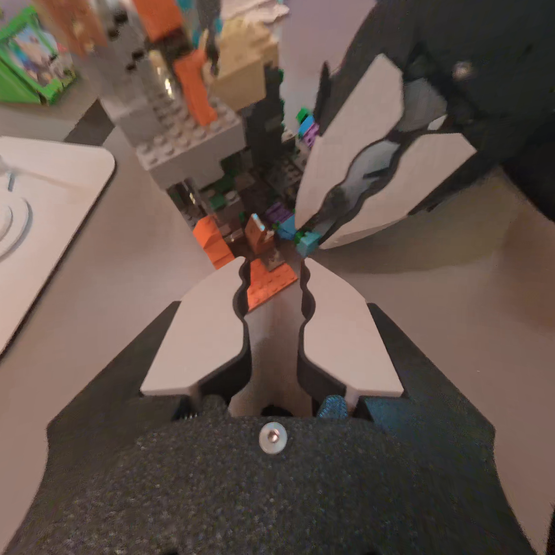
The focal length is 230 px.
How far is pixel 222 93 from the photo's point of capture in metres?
0.12

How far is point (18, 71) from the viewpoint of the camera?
9.55 inches

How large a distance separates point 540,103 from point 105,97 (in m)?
0.19

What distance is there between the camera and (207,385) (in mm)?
63

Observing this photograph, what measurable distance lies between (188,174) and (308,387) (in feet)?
0.35

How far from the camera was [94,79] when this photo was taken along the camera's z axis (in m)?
0.09

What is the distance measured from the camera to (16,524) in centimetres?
13.1

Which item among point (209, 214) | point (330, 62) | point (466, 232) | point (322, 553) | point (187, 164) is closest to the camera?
point (322, 553)

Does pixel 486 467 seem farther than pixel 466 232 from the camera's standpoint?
No

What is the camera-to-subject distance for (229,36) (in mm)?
131

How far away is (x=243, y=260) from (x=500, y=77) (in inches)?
5.49

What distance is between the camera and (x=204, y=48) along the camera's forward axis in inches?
3.34

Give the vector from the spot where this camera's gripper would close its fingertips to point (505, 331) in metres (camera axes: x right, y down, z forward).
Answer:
(0.158, 0.046, 0.016)

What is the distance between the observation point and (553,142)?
0.20m

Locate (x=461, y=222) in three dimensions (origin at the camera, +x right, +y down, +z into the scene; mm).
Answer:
(153, -46, 194)

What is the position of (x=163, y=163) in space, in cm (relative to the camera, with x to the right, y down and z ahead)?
(-5.0, -5.0, 10.2)

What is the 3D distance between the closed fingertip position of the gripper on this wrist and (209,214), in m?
0.06

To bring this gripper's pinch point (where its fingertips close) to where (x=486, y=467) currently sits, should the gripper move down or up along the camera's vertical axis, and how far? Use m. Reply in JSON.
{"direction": "down", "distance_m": 0.049}

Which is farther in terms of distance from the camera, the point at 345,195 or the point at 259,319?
the point at 345,195

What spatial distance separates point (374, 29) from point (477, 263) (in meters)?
0.17

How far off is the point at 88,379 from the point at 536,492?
0.28 meters

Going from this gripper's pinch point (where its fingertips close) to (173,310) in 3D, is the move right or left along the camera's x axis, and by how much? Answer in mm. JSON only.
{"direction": "left", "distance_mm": 38}

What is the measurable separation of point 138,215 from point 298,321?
0.17 metres

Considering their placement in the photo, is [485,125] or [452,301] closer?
[485,125]

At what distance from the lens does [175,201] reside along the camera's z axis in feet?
0.61

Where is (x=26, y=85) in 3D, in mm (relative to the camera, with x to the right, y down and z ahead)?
(-275, -210, 255)

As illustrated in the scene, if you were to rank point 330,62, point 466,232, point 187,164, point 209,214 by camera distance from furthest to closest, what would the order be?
point 330,62, point 466,232, point 209,214, point 187,164
